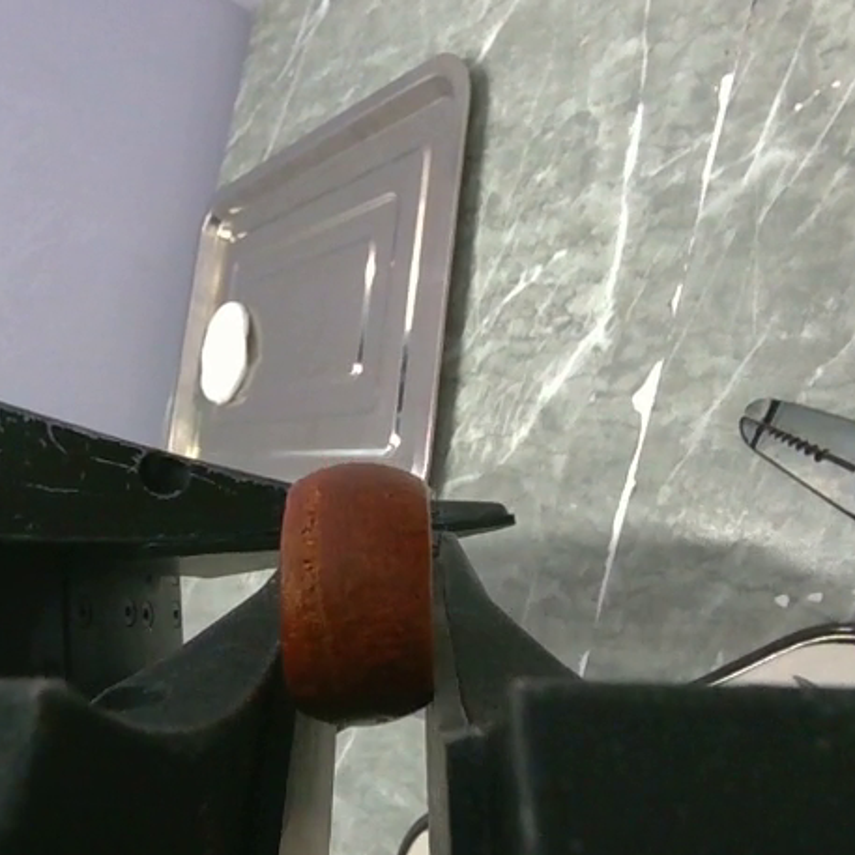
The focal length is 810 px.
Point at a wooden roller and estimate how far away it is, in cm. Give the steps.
Pixel: (356, 515)
Edges: (355, 464), (355, 723)
Apparent size = 723 − 464 = 259 px
Real size ≈ 2.8 cm
Depth = focal length × real size / apparent size = 810 × 2.8 / 259 = 8.8 cm
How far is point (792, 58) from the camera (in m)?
0.283
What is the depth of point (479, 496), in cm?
37.7
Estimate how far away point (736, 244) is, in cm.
28.9
